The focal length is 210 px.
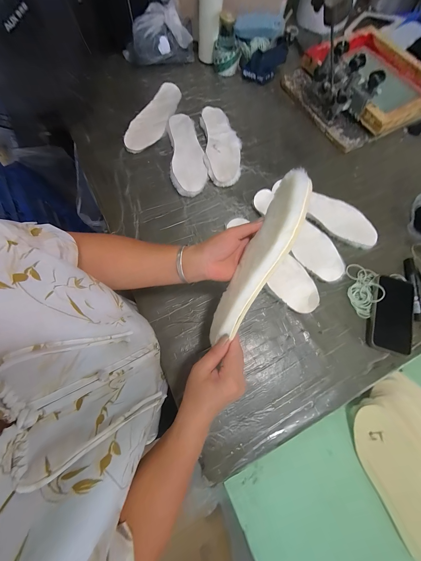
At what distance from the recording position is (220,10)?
1.924 feet

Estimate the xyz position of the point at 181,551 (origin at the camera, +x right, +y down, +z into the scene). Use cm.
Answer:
(-12.5, 117.2, 88.9)

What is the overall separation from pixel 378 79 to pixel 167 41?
24.12 inches

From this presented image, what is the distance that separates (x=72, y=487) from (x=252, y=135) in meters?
0.778

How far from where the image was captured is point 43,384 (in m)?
0.198

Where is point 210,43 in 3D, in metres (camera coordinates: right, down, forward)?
(0.000, -0.730, 0.632)

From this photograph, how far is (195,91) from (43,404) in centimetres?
87.4

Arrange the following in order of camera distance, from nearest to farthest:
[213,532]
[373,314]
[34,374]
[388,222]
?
[34,374], [373,314], [388,222], [213,532]

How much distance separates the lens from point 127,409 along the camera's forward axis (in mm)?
241

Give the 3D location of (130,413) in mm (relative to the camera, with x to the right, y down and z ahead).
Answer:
(-94, 156, 241)

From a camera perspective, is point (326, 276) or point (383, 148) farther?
point (383, 148)

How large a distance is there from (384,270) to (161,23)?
0.916 metres

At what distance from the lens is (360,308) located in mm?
439

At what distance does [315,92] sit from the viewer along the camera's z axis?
61.5 centimetres

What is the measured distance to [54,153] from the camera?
811 mm

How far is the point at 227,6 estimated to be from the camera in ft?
2.146

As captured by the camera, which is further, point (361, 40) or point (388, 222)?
point (361, 40)

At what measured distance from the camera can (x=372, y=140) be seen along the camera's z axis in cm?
59.7

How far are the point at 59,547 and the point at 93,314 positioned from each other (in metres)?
0.191

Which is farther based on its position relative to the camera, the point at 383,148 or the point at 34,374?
the point at 383,148

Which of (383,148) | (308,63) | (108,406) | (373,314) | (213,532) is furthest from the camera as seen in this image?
(213,532)

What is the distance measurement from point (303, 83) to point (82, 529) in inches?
40.33

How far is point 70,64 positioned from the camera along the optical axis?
1.931 feet
